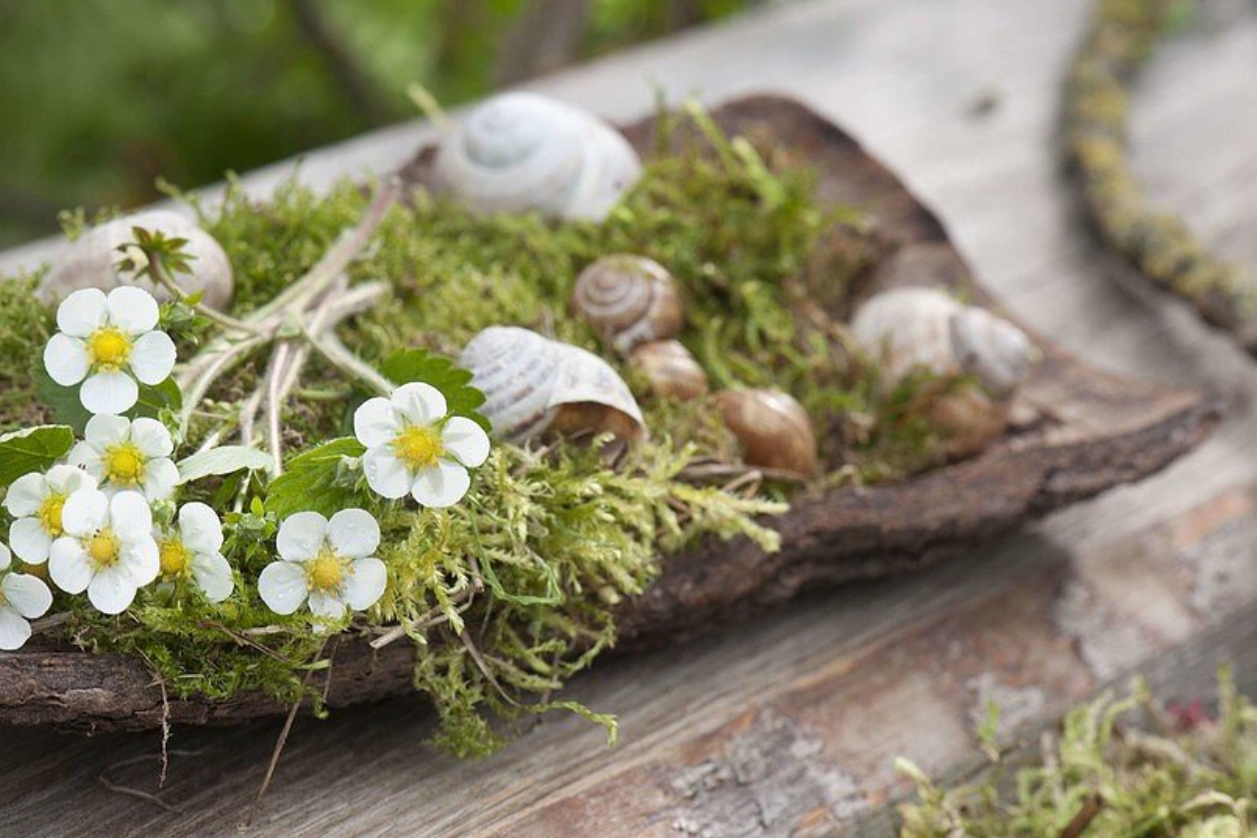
How far from the snail shell at [536, 158] is the small brown snail shell at [111, 252]? ~3.5in.
How far from the spot at [670, 664] is the white flower at [417, 447]? ~3.2in.
How far from the spot at [150, 486] is the piece of tree bark at [687, 590]? ~3.6in.
